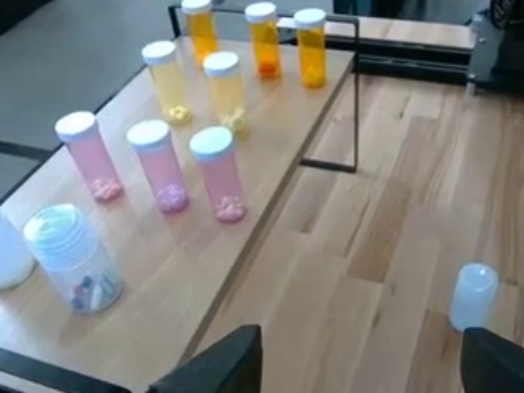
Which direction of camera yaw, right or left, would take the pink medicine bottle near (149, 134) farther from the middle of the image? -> Right
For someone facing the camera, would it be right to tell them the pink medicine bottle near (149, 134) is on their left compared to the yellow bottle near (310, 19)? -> No
